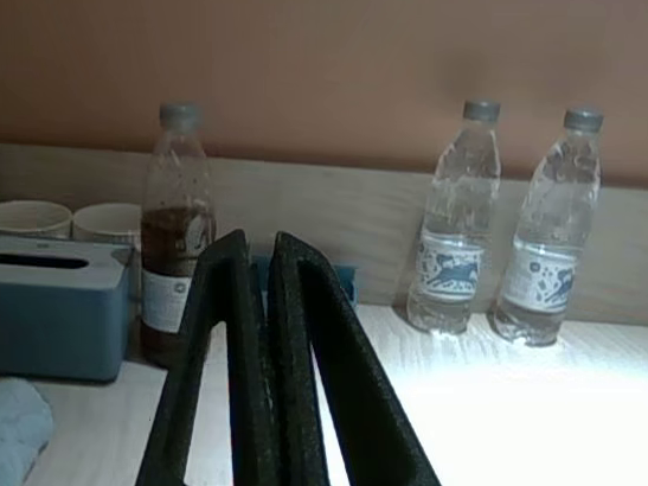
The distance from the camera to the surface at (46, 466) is 512 millimetres.
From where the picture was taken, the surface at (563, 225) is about 770 millimetres away.
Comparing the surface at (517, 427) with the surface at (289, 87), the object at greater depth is the surface at (289, 87).
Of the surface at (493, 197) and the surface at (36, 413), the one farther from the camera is the surface at (493, 197).
